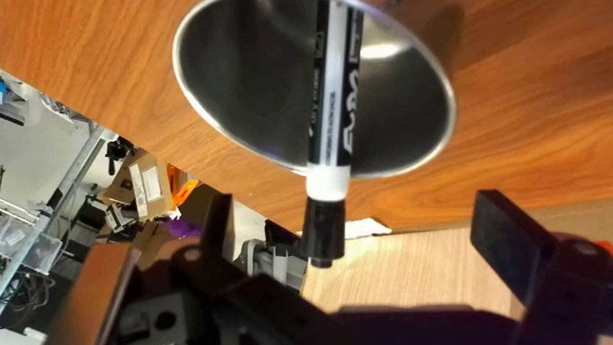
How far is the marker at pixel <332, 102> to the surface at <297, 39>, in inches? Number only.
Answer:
2.5
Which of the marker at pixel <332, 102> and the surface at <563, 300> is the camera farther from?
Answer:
marker at pixel <332, 102>
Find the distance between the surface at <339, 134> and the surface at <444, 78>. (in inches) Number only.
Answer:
2.2
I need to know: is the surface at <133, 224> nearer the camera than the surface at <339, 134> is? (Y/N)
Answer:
N.
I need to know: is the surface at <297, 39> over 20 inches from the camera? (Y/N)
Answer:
N.
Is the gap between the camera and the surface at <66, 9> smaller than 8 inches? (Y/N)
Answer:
N.
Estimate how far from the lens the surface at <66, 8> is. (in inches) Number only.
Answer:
10.0
